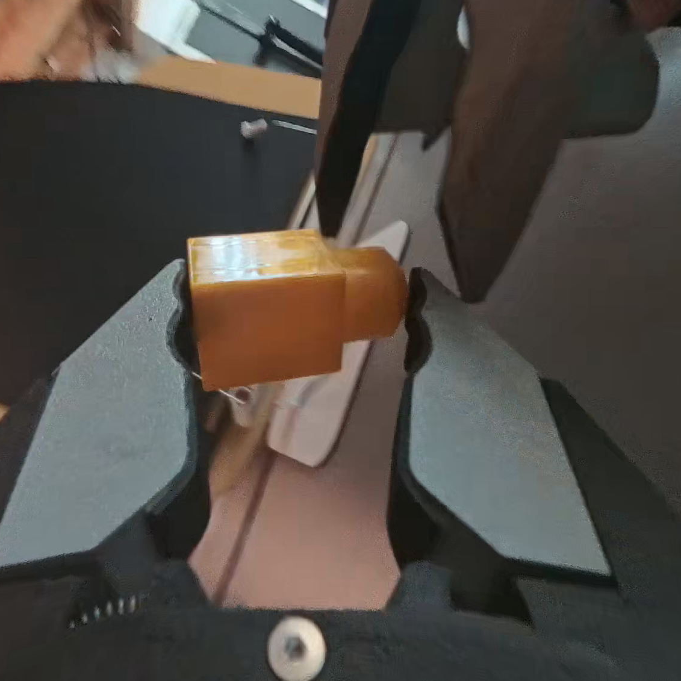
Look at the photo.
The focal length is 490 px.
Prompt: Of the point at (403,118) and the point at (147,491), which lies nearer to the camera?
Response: the point at (147,491)

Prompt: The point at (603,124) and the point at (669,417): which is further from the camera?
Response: the point at (669,417)

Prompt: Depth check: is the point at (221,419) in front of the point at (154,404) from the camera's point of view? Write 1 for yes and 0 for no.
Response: 0

